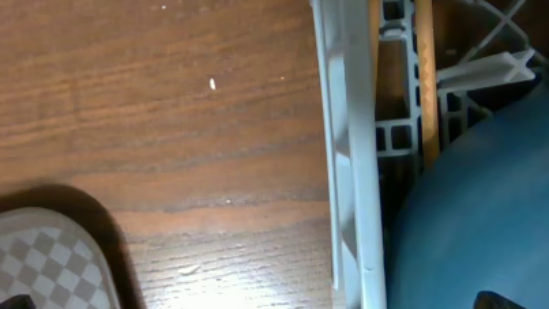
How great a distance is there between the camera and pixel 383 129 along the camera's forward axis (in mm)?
237

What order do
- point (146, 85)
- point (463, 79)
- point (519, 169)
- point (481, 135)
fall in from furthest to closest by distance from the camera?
point (146, 85)
point (463, 79)
point (481, 135)
point (519, 169)

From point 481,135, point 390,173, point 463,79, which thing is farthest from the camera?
point 390,173

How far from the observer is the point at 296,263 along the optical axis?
0.26m

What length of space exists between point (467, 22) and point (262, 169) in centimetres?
13.6

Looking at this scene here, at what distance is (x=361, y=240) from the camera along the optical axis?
154 mm

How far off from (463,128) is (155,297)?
0.20m

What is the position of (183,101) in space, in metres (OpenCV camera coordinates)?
(-0.054, -0.031, 0.260)

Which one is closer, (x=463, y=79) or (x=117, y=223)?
(x=463, y=79)

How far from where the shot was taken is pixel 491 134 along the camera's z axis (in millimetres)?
186

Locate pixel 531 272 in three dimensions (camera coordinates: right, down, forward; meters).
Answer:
(0.086, 0.040, 0.153)

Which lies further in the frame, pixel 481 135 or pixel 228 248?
pixel 228 248

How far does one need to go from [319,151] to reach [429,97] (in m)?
0.07

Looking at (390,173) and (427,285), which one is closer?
(427,285)

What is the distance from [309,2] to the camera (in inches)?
9.89

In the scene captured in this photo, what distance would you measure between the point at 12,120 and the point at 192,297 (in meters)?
0.16

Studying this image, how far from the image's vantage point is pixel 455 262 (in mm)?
167

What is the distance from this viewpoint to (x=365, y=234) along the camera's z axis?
0.505ft

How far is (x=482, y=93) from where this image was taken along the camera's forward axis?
0.23 metres

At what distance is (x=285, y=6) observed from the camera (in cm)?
25.2

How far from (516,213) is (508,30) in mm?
105

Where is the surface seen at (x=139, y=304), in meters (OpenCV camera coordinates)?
(-0.086, 0.095, 0.272)

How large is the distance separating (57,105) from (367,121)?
0.20 metres
